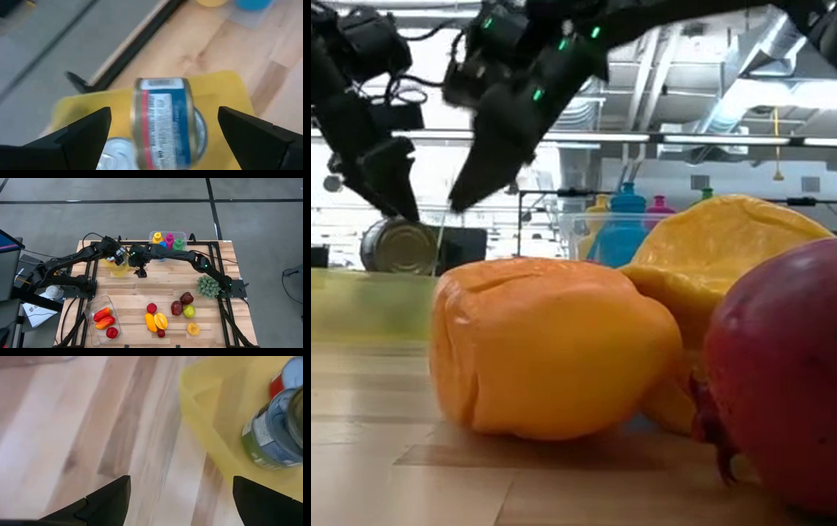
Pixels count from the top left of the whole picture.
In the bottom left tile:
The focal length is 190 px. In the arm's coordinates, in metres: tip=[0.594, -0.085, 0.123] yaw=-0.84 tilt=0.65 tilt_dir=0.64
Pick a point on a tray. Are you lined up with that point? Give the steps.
Tray: pixel (210, 411)
Where the gripper would land if it went straight down: (166, 495)
Error right in the picture ~ 0.063 m
Error up in the picture ~ 0.118 m
Picture right, in the arm's axes = (cos(yaw), sin(yaw)) = (cos(-0.84), sin(-0.84)) = (0.667, -0.745)
Picture up, in the arm's axes = (-sin(yaw), cos(yaw)) = (0.745, 0.667)
Move = error right * picture right + error up * picture up = 0.063 * (0.667, -0.745) + 0.118 * (0.745, 0.667) = (0.130, 0.032) m
Target = tip + move = (0.594, -0.085) + (0.130, 0.032) = (0.724, -0.053) m
Distance to move = sqrt(0.130**2 + 0.032**2) = 0.134 m
Lined up (within 0.02 m)? 0.134 >= 0.02, so no
